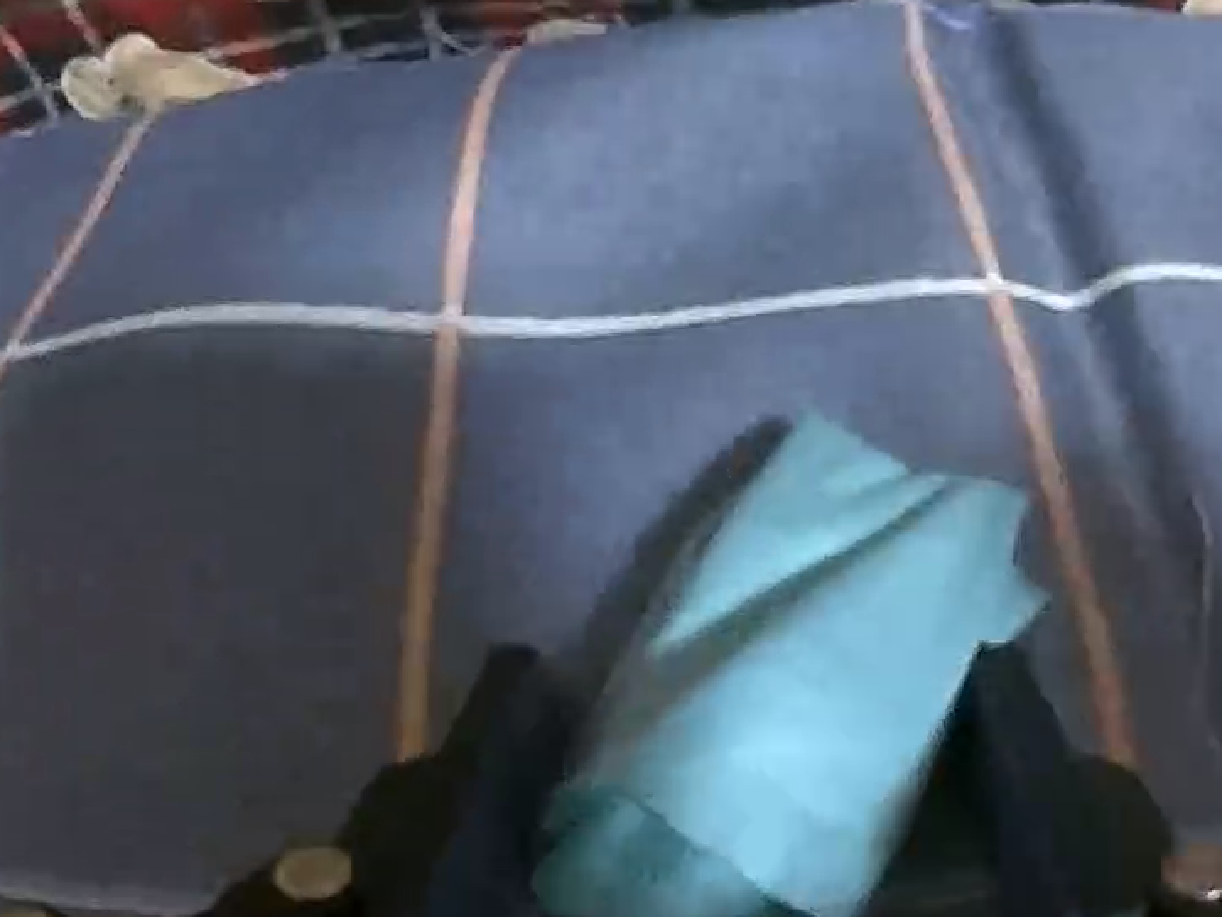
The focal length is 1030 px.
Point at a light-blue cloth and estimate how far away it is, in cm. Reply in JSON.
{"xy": [731, 813], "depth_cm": 9.6}
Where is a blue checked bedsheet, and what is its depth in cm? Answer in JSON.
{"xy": [37, 515], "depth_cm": 13.8}
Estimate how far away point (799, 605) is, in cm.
11.3
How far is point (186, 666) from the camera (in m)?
0.125
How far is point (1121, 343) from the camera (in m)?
0.163
